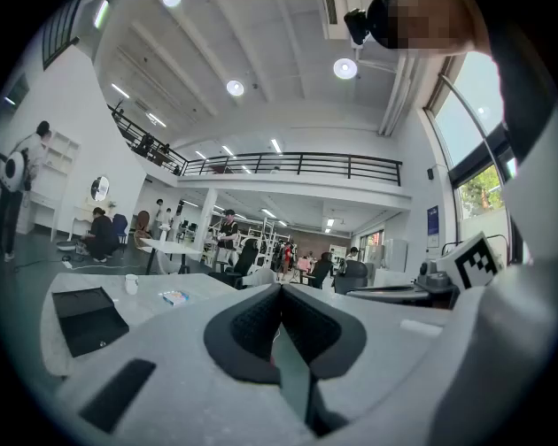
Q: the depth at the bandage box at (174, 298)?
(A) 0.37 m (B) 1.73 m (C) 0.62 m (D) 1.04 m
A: C
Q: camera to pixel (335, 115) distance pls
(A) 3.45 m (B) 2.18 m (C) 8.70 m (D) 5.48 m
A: A
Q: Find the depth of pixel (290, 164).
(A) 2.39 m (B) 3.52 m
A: B
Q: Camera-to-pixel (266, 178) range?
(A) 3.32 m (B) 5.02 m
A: A
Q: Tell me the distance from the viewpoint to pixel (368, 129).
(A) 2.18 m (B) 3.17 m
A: B
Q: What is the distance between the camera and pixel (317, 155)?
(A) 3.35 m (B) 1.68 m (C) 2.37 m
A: A
